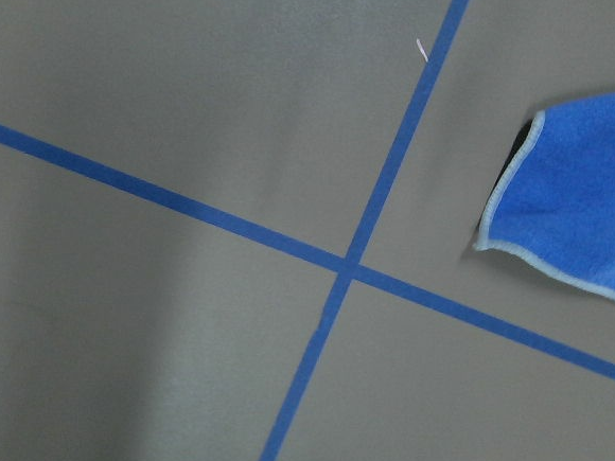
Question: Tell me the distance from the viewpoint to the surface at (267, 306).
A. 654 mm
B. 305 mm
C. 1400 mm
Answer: B

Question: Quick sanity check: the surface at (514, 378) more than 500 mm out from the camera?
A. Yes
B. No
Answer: B

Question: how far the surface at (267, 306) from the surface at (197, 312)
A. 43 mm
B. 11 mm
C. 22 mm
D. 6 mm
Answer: A

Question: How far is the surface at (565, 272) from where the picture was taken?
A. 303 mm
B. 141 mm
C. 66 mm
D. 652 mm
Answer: A

